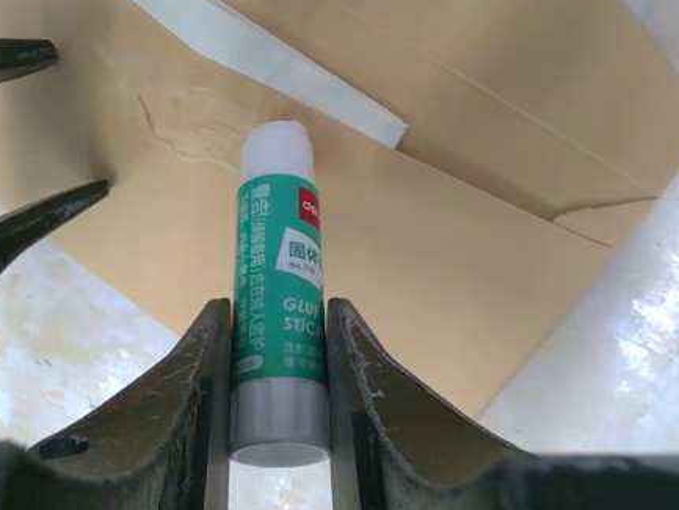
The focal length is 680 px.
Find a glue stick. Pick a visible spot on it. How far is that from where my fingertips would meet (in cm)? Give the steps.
Where the fingertips would meet: at (284, 311), depth ≈ 14.9 cm
Glue stick: at (267, 228), depth ≈ 14.5 cm
Ahead = object depth − fingertip depth = 14.5 − 14.9 = -0.4 cm
Right of the fingertips ≈ -0.4 cm
Down from the fingertips ≈ -1.8 cm
Straight-line distance = √(ahead² + right² + down²) = √((-0.4)² + (-0.4)² + (-1.8)²) = 1.9 cm
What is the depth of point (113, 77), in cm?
19.0
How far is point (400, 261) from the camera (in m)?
0.17
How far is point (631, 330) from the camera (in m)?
0.16
